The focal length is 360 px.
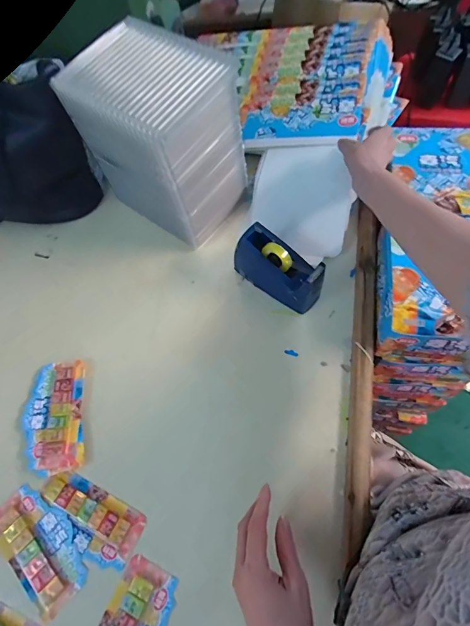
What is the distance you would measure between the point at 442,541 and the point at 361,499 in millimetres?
120

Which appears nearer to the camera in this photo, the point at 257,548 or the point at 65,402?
the point at 257,548

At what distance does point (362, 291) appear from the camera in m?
0.539

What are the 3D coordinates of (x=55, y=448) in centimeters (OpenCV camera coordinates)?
(-23.8, 18.0, 48.0)

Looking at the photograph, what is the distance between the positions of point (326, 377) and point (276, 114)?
18.73 inches

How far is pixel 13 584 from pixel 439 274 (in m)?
0.608

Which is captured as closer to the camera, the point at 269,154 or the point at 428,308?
the point at 428,308

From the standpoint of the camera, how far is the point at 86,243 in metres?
0.654

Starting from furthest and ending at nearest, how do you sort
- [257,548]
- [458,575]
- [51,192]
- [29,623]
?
[51,192] → [29,623] → [257,548] → [458,575]

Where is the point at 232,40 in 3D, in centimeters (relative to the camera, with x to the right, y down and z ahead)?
(-0.4, -53.5, 71.1)

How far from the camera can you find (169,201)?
0.529 m

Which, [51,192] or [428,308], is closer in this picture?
[428,308]

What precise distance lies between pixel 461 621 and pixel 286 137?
652 millimetres

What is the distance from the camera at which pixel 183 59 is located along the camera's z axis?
462 millimetres

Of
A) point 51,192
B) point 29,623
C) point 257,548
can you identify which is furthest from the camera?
point 51,192

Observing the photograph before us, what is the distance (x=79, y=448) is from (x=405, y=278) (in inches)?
19.32

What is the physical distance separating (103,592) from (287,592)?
244 millimetres

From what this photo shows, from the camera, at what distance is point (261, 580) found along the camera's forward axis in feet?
1.017

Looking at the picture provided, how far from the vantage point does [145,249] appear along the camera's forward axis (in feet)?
2.098

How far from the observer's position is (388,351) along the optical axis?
1.677 ft

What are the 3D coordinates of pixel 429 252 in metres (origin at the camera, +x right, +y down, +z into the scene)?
(0.223, -0.069, 0.414)

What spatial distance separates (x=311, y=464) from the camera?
0.480 metres

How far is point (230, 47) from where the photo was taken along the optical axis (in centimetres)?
71.1
